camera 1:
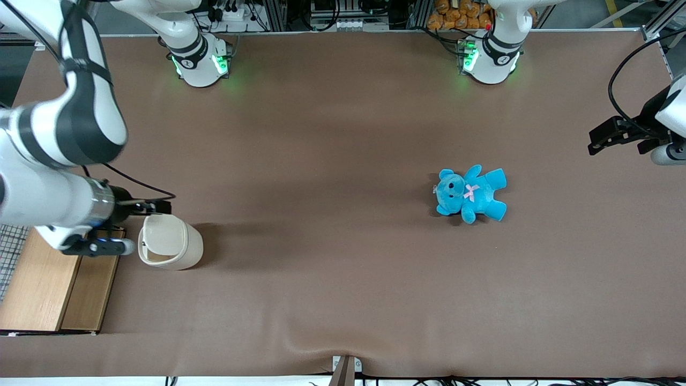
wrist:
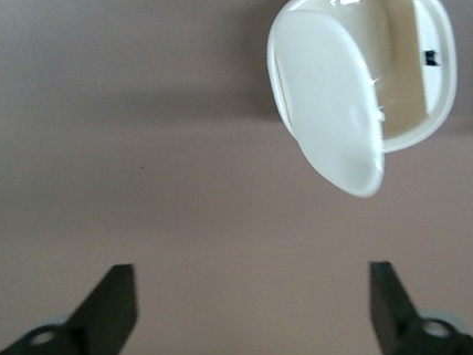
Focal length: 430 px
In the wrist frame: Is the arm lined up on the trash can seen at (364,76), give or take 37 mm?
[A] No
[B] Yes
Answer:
[A]
